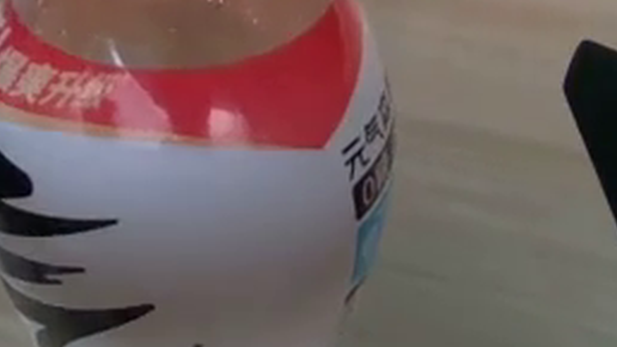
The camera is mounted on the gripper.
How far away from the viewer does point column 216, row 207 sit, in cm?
10.3 cm.
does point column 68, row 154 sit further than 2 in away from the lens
Yes.
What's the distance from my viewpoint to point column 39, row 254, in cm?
10.9 cm.
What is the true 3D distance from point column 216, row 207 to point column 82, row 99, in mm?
23 mm.
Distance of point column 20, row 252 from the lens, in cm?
11.1 cm.
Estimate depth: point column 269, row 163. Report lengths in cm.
10.3 cm.
